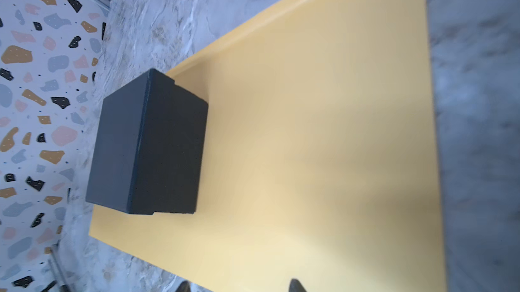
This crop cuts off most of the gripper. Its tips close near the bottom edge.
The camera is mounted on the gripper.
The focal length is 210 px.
For the TCP to aim directly at the dark navy gift box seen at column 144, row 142, the required in-plane correction is 90 millimeters left and 21 millimeters up.
The approach depth from the fingertips to the dark navy gift box is about 123 millimeters.
